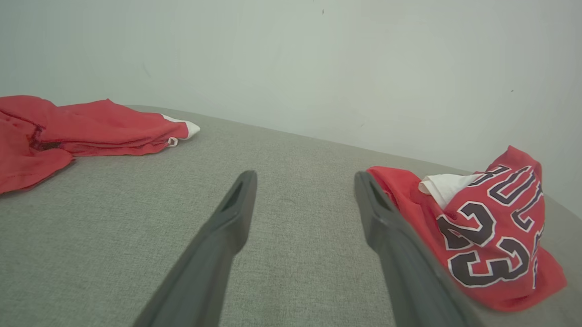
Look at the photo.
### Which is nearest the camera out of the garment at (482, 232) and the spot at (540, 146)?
The garment at (482, 232)

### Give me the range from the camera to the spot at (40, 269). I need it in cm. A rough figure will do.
Around 18 cm

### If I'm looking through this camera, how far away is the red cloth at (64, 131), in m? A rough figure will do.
Around 0.29 m

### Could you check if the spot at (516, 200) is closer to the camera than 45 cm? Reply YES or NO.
YES

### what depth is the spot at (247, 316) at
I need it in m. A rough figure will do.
Around 0.19 m

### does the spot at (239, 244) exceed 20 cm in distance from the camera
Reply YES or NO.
NO

